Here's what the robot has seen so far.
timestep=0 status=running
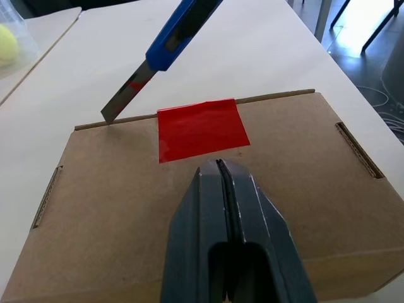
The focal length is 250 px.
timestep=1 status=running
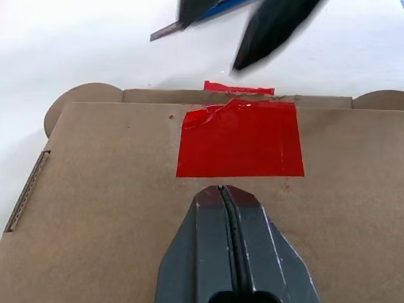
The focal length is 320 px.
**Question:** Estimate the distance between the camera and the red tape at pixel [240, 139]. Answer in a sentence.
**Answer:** The distance from the camera to the red tape at pixel [240, 139] is 12.1 centimetres.

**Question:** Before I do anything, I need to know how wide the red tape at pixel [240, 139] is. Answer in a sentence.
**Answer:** From the image, the width of the red tape at pixel [240, 139] is estimated at 4.5 centimetres.

